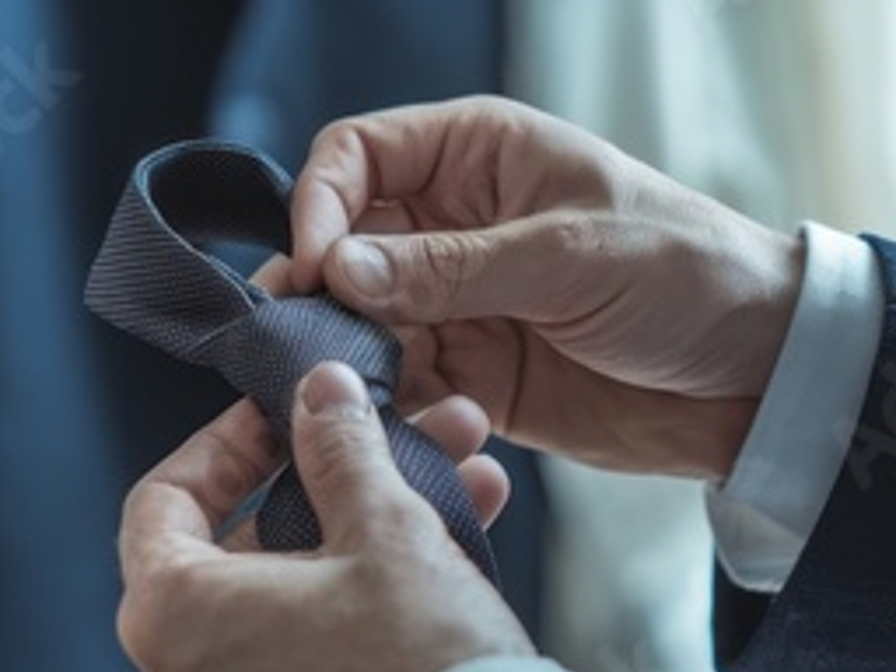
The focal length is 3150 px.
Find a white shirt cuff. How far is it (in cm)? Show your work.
Position in the image: (803, 414)
Endpoints: (743, 586), (859, 239)
Apparent size = sqrt((859 - 743)^2 + (586 - 239)^2) = 366 px
True size: about 9.9 cm
Depth = focal length * true size / apparent size = 3150 * 9.9 / 366 = 85.2 cm
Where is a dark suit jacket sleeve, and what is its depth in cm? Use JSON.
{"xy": [890, 502], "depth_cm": 83.9}
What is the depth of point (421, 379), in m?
0.88
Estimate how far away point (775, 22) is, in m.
1.19
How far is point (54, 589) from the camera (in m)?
1.25
